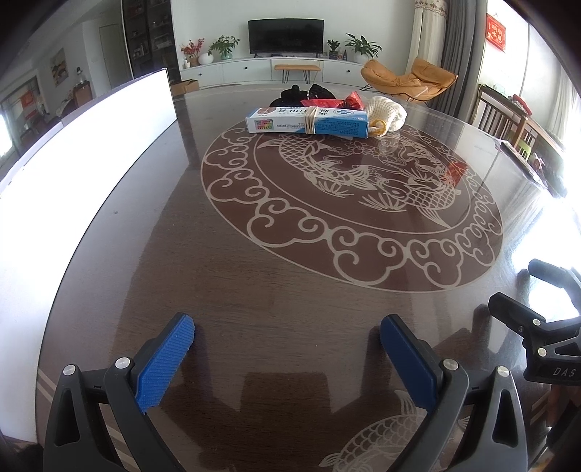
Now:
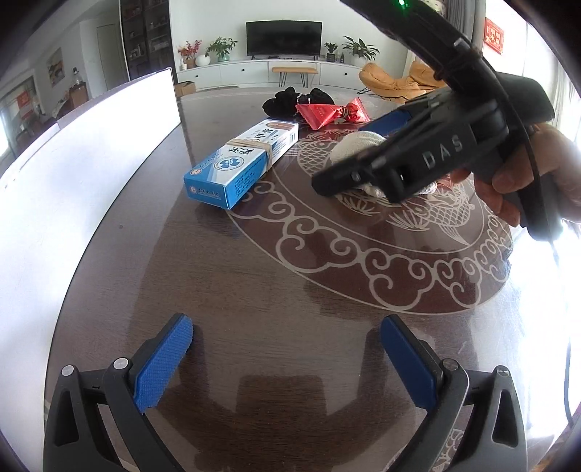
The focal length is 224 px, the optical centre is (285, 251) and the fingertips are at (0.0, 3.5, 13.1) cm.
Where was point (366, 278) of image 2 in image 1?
[331, 253]
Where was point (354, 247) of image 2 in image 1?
[322, 225]
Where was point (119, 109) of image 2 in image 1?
[117, 107]
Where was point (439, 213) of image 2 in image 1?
[418, 196]
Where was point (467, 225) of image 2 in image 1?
[450, 208]
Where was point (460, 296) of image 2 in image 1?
[436, 276]
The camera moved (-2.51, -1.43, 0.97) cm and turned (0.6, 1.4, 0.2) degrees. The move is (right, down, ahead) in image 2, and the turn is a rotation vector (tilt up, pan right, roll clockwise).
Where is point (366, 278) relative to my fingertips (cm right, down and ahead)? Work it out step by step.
Match in image 1: (331, 253)
Lens distortion: too large to triangulate
Depth ≈ 13.5 cm
Right of the camera ≈ 5.2 cm
Down from the camera ≈ 1.7 cm
From the fingertips = (right, down, depth) - fingertips = (5.2, 1.7, 13.5) - (0.0, 3.5, 13.1) = (5.2, -1.8, 0.4) cm
Between the fingers? no
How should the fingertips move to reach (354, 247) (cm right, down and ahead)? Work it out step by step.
Match in image 1: (322, 225)
Lens distortion: small
Corrected for the turn = (322, 225) rotated by (-0.6, -1.4, -0.2) degrees = (316, 227)
Shift in x = 316 - 354 = -38 px
Pixels from centre = 316 - 285 = 31 px
Depth = (focal length × move right - pixels from centre × move ahead) / shift = (224 × (-2.51) - 31 × 0.97) / (-38) = (-562.24 - 30.07) / (-38) = -592.31 / (-38) = 15.6 cm
Right of the camera ≈ 5.0 cm
Down from the camera ≈ -0.3 cm
From the fingertips = (right, down, depth) - fingertips = (5.0, -0.3, 15.6) - (0.0, 3.5, 13.1) = (5.0, -3.8, 2.5) cm
Between the fingers? no
